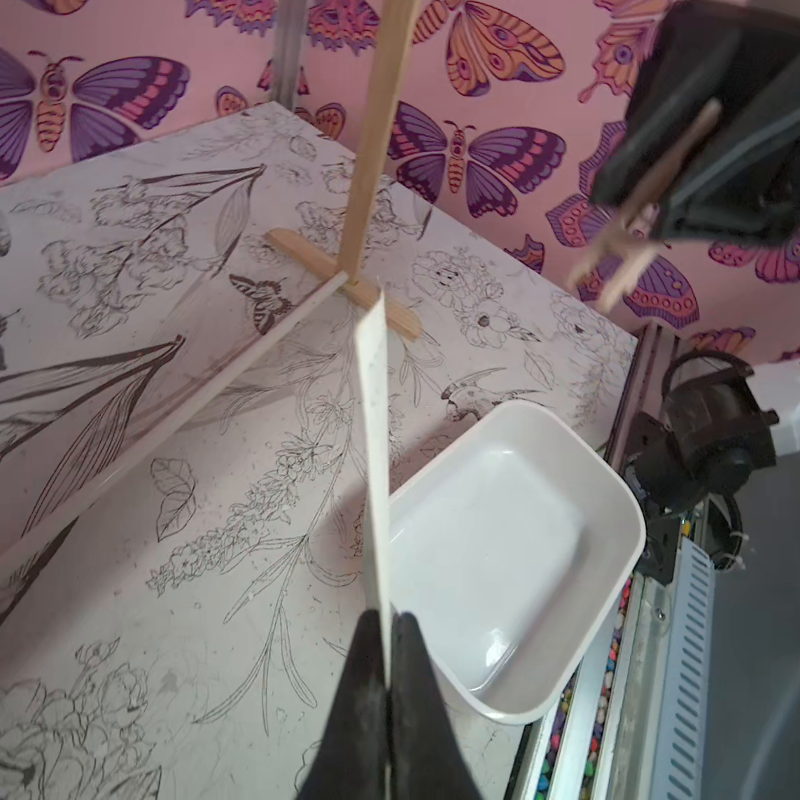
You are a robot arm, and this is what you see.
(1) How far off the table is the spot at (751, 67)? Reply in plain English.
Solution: Its height is 35.6 centimetres.
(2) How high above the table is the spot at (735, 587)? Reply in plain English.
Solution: It's 0.0 centimetres up.
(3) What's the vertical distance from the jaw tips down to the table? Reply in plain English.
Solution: The tips are 28.1 centimetres up.
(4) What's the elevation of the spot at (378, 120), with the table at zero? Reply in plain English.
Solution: It's 19.7 centimetres up.
